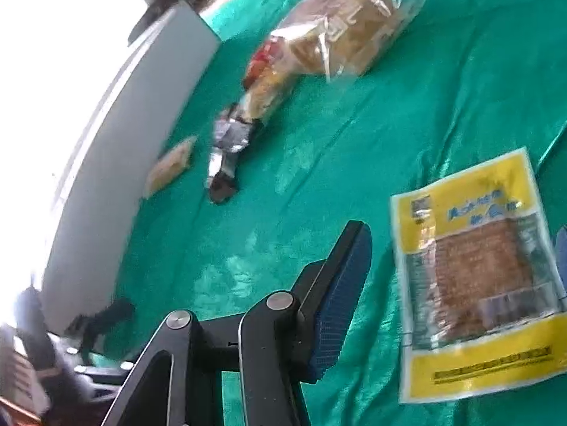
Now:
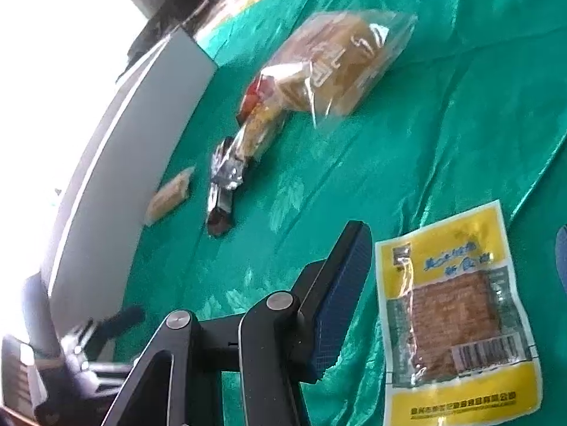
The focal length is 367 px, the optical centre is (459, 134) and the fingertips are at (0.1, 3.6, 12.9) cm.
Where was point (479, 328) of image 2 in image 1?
[509, 279]
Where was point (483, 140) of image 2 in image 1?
[505, 92]
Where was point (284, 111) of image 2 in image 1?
[294, 74]
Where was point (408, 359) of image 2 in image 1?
[429, 317]
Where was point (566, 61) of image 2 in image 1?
out of view
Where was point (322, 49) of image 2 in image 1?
[338, 5]
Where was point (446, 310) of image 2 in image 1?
[472, 261]
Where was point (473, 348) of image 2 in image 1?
[502, 300]
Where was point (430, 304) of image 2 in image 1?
[455, 255]
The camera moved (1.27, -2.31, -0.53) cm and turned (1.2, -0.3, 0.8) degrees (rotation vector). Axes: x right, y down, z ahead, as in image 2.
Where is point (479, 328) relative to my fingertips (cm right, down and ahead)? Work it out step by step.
Match in image 1: (509, 279)
Lens distortion: too large to triangulate
Estimated depth ~ 14.1 cm
Right of the camera ~ 0.9 cm
Down from the camera ~ 8.3 cm
Offset = (right, down, depth) - fingertips = (0.9, 8.3, 14.1) - (0.1, 3.6, 12.9) = (0.8, 4.7, 1.2) cm
Between the fingers? no
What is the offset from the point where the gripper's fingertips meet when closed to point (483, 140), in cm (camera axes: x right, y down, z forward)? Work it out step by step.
Match in image 1: (505, 92)
Lens distortion: small
With the camera's turn undone = (505, 92) rotated by (-1.2, 0.3, -0.8) degrees = (506, 99)
Disparity in y = 99 - 140 = -41 px
Pixels from centre = 99 - 134 = -35 px
Depth = (focal length * move down - pixels from centre * move ahead) / disparity = (367 * (-2.31) - (-35) * (-0.53)) / (-41) = (-847.77 - 18.55) / (-41) = -866.32 / (-41) = 21.1 cm
Right of the camera = (x - centre x) * depth / focal length = (483 - 459) * 21.1 / 367 = 1.4 cm
Down from the camera = (y - centre y) * depth / focal length = (140 - 134) * 21.1 / 367 = 0.3 cm
Offset = (right, down, depth) - fingertips = (1.4, 0.3, 21.1) - (0.1, 3.6, 12.9) = (1.3, -3.3, 8.2) cm
Between the fingers? no
